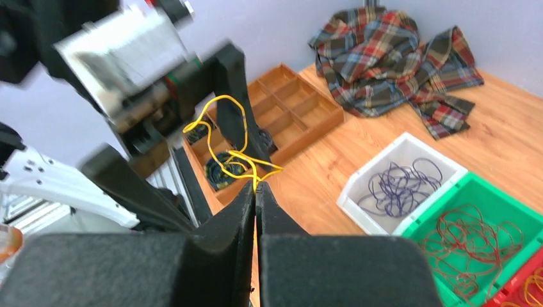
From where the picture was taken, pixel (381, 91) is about 25.1 in away.
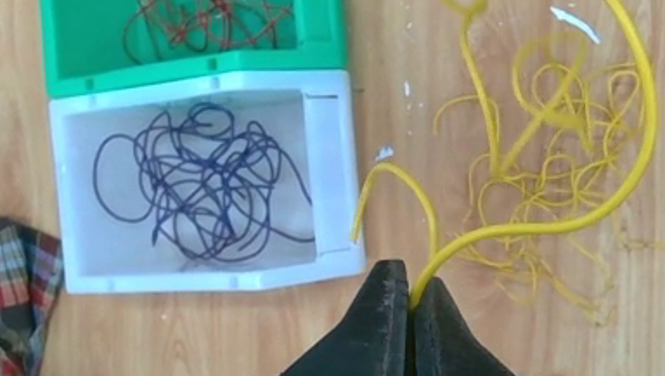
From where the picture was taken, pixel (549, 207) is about 16.5 in away.
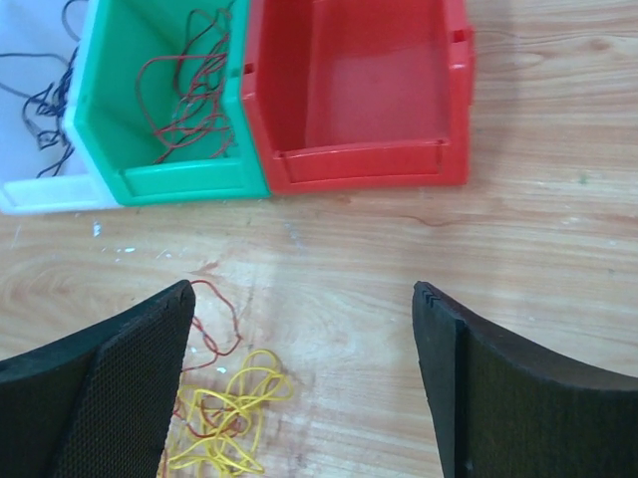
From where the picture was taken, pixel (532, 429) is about 2.6 in away.
